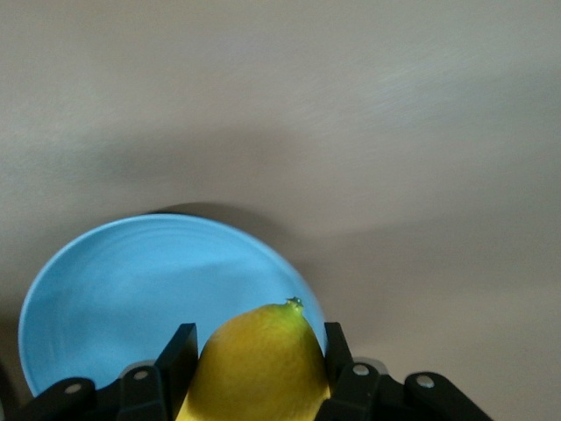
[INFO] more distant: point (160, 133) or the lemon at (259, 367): Point (160, 133).
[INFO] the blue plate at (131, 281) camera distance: 23.3 centimetres.
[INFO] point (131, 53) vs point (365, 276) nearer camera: Point (131, 53).
